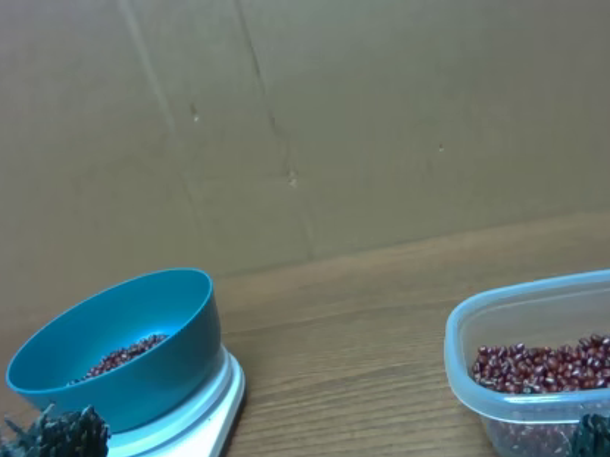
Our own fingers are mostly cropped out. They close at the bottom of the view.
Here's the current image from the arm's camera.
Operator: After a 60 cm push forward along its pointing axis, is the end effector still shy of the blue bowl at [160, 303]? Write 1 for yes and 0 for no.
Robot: 0
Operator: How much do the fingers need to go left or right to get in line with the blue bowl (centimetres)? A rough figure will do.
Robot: Left: 18 cm
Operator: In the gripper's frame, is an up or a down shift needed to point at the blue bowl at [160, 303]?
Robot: Down
